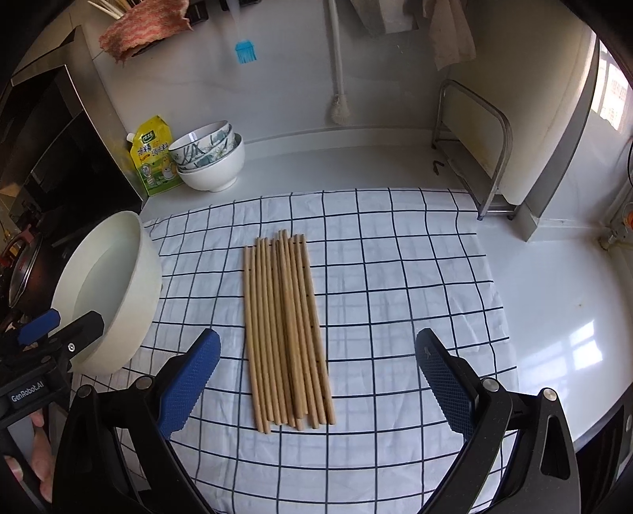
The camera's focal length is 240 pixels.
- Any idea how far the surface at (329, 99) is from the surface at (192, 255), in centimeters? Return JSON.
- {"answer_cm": 36.8}
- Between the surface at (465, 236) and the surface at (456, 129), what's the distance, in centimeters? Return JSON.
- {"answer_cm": 20.3}
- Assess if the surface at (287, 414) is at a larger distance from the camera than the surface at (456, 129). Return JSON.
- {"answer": false}
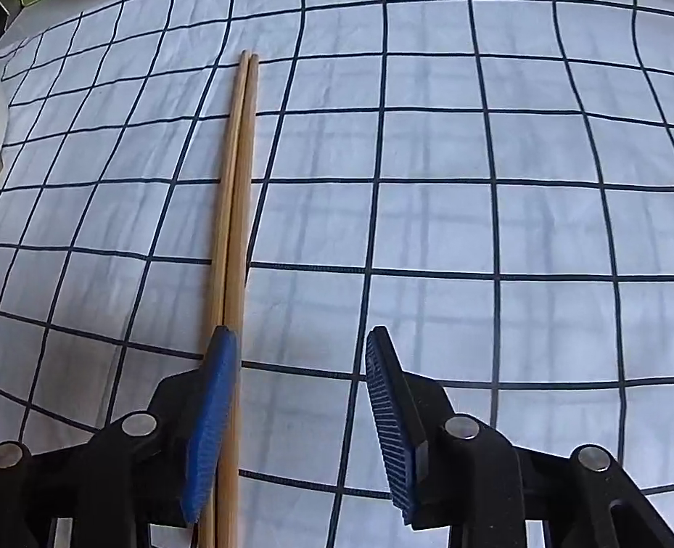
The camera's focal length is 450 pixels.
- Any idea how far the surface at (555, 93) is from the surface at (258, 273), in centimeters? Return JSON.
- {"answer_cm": 15.8}
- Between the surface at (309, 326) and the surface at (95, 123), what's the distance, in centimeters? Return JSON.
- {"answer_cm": 18.3}
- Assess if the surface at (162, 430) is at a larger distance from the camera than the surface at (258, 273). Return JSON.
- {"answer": false}
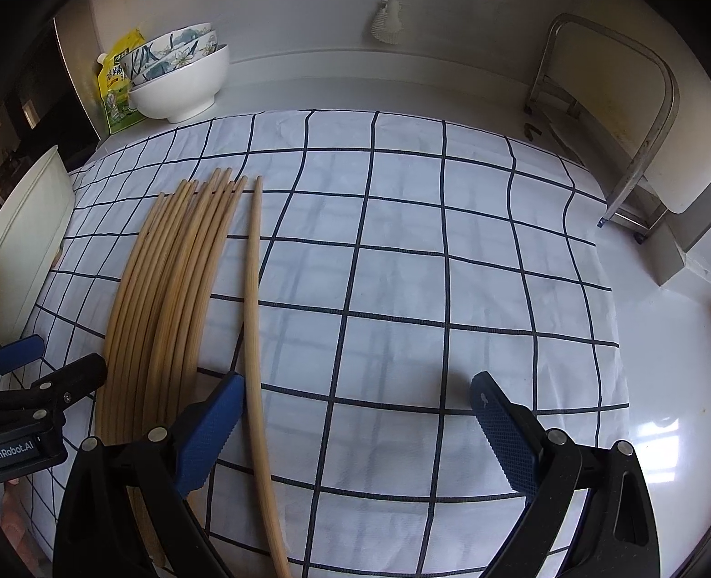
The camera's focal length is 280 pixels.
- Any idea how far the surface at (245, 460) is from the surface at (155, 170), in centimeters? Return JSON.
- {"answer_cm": 24.6}
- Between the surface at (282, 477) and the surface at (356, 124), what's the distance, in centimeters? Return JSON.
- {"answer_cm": 20.6}
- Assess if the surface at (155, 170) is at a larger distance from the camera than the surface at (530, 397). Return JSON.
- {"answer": true}
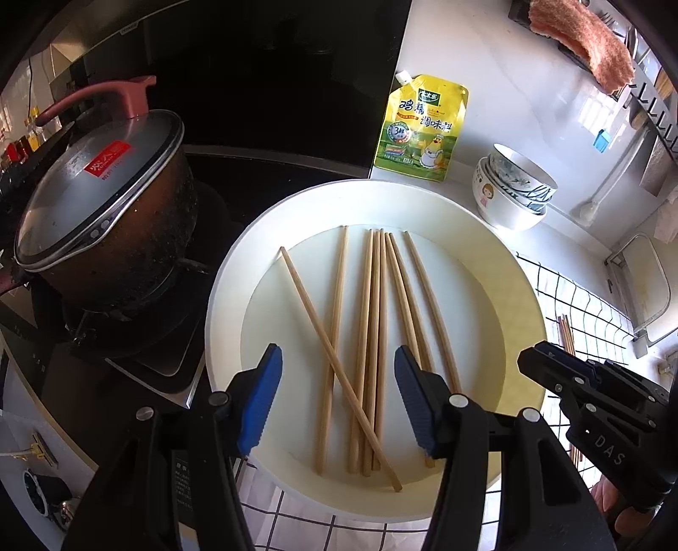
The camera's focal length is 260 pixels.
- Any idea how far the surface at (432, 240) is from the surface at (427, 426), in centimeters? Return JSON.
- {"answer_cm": 24.9}
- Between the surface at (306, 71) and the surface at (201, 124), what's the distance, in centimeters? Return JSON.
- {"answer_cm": 21.0}
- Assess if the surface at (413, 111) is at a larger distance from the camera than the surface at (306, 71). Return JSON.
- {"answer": true}
